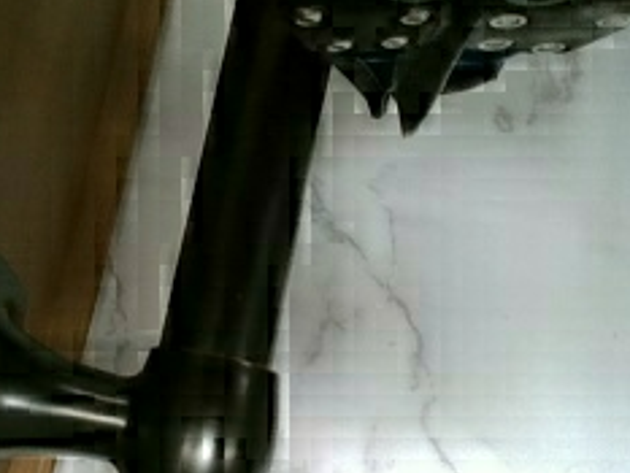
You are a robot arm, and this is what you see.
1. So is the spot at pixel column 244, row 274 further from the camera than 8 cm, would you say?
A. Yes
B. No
A. Yes
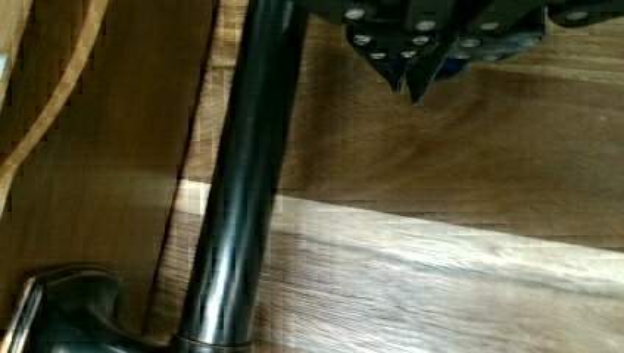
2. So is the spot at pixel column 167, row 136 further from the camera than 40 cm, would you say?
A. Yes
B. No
B. No
